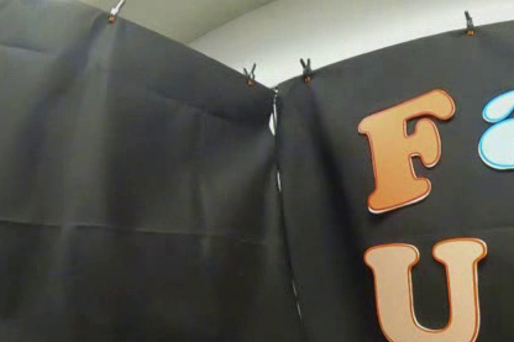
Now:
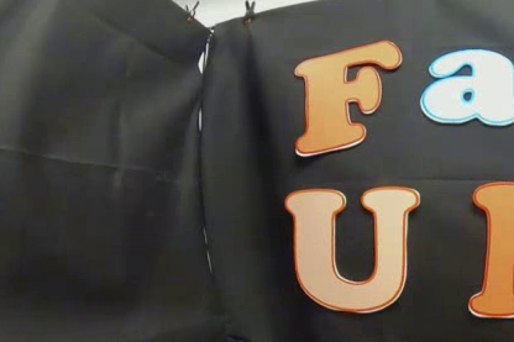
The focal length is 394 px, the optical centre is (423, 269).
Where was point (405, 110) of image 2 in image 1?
[465, 160]
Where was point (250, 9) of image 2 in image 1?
[306, 67]
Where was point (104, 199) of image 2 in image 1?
[192, 262]
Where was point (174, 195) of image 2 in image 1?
[261, 253]
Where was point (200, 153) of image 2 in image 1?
[283, 212]
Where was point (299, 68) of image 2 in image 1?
[361, 125]
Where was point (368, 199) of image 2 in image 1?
[439, 251]
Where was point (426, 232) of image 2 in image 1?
[496, 280]
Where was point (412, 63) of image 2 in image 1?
[465, 110]
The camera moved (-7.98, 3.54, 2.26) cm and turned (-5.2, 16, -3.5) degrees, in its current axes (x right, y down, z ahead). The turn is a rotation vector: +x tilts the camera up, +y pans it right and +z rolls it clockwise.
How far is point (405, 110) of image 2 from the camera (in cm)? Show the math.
Match in image 1: (465, 160)
Lens distortion: too large to triangulate
Estimated depth ≈ 79.4 cm
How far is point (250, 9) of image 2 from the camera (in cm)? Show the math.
Match in image 1: (306, 67)
Lens distortion: too large to triangulate
Estimated depth ≈ 83.3 cm
